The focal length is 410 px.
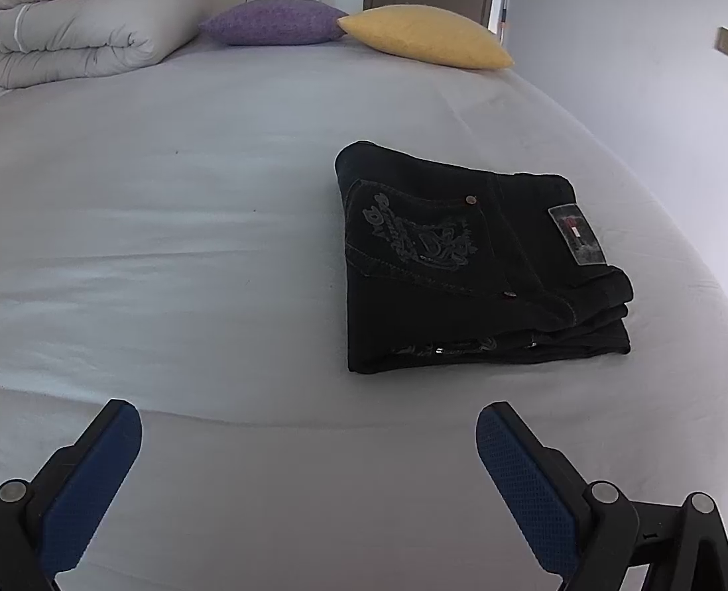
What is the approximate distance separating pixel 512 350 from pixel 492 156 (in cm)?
33.5

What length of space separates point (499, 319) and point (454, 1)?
3245 mm

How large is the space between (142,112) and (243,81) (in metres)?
0.195

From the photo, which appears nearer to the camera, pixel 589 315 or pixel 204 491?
pixel 204 491

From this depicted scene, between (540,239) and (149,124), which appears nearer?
(540,239)

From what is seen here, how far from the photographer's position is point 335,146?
48.4 cm

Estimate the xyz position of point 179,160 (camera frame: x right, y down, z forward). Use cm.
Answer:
(-21.6, -16.2, 43.5)

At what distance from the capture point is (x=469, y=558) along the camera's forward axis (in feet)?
0.636

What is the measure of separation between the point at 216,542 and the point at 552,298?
28.0 centimetres

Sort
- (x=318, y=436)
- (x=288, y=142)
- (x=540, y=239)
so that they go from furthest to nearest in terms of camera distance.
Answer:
(x=288, y=142), (x=540, y=239), (x=318, y=436)

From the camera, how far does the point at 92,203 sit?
1.202 feet

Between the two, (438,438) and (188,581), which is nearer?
(188,581)

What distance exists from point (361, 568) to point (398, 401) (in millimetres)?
108

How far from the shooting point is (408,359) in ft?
0.830

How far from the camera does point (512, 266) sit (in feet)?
1.032

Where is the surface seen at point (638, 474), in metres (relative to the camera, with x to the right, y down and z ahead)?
(0.210, 0.132, 0.236)

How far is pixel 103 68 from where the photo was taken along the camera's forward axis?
0.691 metres

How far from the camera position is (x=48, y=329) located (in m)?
0.253

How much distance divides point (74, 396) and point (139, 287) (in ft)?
0.352

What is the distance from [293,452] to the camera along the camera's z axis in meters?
0.226

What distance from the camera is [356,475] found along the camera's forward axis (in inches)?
8.69

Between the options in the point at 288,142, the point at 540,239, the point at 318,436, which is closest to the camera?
the point at 318,436

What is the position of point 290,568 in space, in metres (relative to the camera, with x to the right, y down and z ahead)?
(-0.033, 0.143, 0.179)
